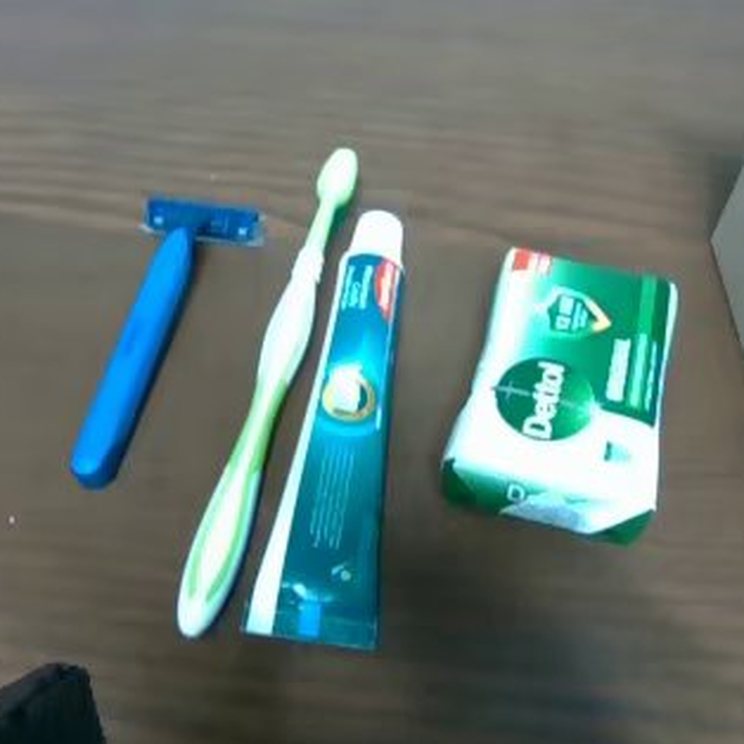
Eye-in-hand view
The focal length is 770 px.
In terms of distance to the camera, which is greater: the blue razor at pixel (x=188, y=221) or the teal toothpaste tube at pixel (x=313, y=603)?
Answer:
the blue razor
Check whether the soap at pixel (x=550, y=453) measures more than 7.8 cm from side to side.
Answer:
no
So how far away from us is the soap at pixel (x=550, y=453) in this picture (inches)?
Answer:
8.0 in
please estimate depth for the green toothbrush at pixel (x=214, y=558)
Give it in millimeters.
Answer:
202 mm
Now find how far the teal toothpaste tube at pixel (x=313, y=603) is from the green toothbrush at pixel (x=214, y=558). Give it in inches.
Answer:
1.2 in
